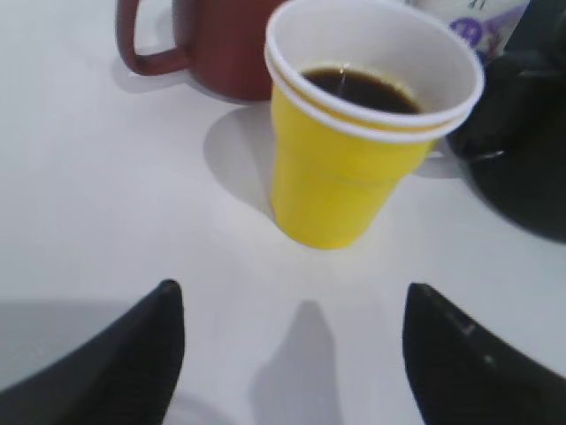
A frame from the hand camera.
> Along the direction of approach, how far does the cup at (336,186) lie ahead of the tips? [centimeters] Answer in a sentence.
In the gripper's forward direction, the gap from the tips to the cup at (336,186) measures 4.6 centimeters.
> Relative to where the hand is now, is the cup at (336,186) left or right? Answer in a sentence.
Relative to the end effector, the cup at (336,186) falls on the right.
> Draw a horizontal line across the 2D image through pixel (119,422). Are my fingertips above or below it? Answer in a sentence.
In the 2D image, the fingertips are above pixel (119,422).
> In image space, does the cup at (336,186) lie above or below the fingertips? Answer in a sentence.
In the camera image, the cup at (336,186) is above the fingertips.
